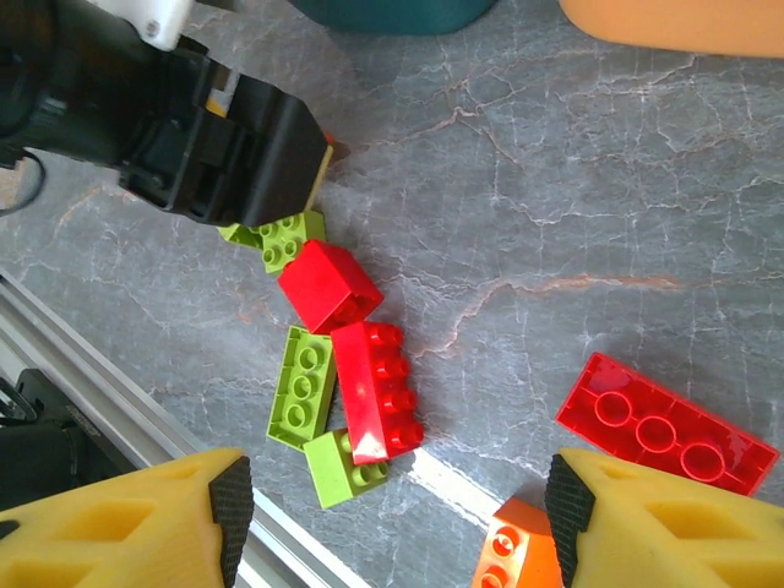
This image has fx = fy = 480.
Which way, right or left in the camera's view, would the orange lego located at <515, 551> move if kicked on the side turned toward the flat red lego located at <665, 423>?
A. right
B. left

B.

To stack the orange lego located at <515, 551> on top of the flat red lego located at <665, 423>, which way across the picture must the orange lego located at <515, 551> be moved, right or left?
A. left
B. right

B.

